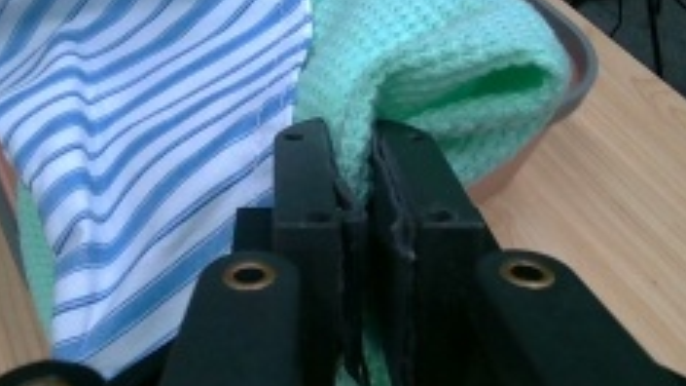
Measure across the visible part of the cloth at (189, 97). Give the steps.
Actual size ≈ 6.5 cm
Edges: (18, 170), (306, 48)
Size in pixels = √((306 − 18)² + (170 − 48)²) = 313 px
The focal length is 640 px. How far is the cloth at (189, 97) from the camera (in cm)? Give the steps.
Depth = focal length × actual size / size in pixels = 640 × 6.5 / 313 = 13.3 cm
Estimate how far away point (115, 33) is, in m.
0.152
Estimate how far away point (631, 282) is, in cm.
32.7
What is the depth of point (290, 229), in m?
0.075
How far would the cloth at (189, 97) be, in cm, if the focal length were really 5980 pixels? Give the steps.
Depth = focal length × actual size / size in pixels = 5980 × 6.5 / 313 = 124.2 cm
